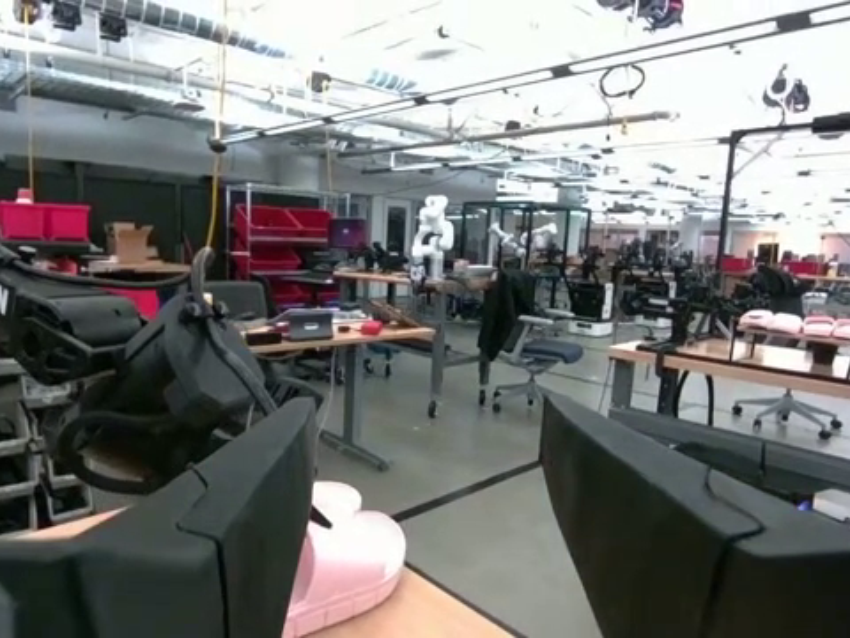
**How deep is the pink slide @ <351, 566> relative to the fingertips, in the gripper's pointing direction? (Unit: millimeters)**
~249 mm

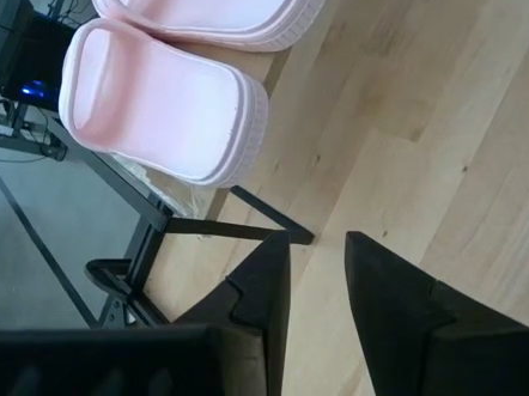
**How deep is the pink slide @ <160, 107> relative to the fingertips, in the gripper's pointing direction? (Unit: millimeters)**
~172 mm

